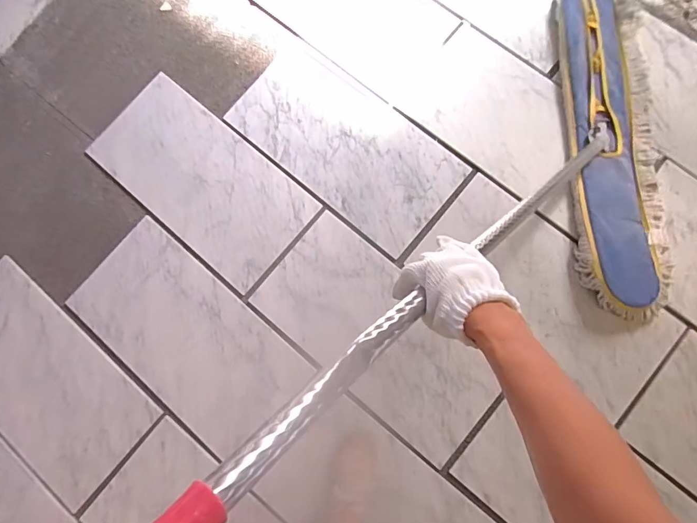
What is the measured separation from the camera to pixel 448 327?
15.45 inches

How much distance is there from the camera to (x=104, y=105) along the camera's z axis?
3.888 ft

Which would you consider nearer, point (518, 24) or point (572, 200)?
point (572, 200)

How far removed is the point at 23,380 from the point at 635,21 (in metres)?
1.838

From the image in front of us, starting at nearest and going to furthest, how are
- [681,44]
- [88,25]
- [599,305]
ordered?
[599,305] < [681,44] < [88,25]

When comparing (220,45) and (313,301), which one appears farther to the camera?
(220,45)

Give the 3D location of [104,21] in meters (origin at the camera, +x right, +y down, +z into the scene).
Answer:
(-0.710, -0.696, 1.223)

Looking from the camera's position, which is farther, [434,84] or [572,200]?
[434,84]

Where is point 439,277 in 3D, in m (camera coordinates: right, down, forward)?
(0.090, 0.017, 0.417)

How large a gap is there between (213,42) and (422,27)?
596 mm

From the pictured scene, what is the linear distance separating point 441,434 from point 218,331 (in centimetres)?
59.1

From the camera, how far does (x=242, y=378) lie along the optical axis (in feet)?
3.366

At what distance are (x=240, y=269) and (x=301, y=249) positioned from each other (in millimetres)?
166

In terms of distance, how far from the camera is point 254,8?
3.982ft

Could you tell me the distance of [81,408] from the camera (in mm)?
1039

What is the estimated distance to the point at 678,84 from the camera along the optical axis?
1.097m

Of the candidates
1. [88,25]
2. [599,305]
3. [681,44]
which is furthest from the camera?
[88,25]

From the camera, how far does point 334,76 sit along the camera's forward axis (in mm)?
1162

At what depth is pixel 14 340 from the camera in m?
1.089

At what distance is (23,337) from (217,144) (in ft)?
2.305

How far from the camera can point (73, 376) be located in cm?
105.1

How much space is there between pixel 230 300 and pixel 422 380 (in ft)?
1.678

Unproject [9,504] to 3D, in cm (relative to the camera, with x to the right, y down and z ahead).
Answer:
(-82.2, 58.9, 102.3)
